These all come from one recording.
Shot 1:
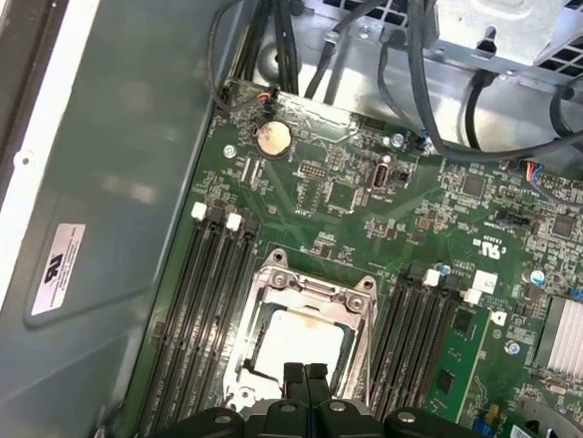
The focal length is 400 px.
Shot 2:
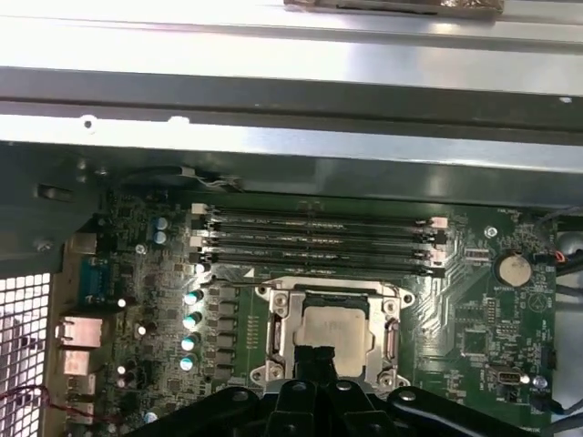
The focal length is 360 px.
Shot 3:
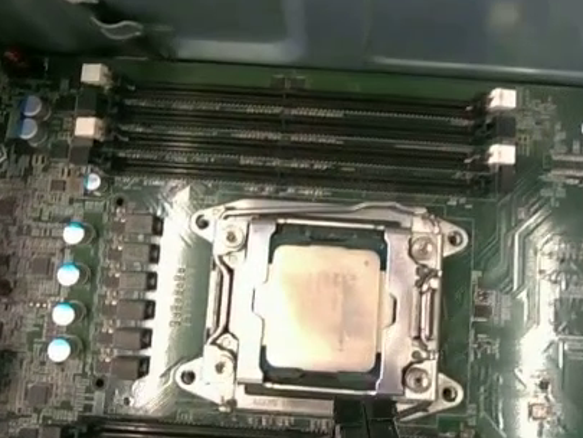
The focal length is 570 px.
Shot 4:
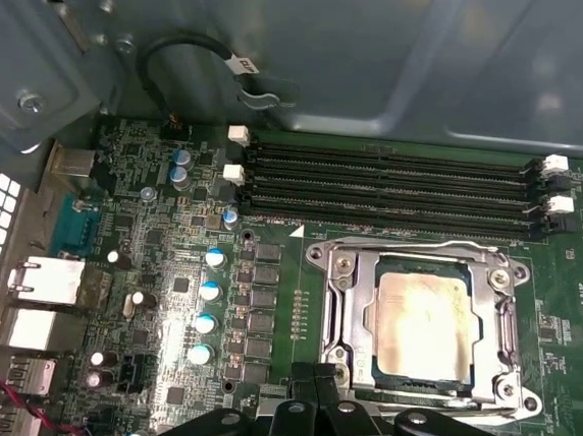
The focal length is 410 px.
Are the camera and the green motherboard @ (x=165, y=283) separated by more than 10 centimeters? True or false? True.
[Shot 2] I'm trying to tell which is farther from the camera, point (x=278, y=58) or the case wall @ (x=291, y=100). Point (x=278, y=58).
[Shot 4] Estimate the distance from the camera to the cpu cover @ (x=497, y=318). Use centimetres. 17.3 centimeters.
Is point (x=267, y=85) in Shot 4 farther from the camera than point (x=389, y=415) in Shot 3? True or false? True.
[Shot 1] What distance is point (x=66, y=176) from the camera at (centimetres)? 11.4 centimeters.
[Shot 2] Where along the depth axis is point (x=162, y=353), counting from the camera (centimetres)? 23.5 centimeters.
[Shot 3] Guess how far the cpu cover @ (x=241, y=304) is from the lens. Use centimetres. 20.5 centimeters.
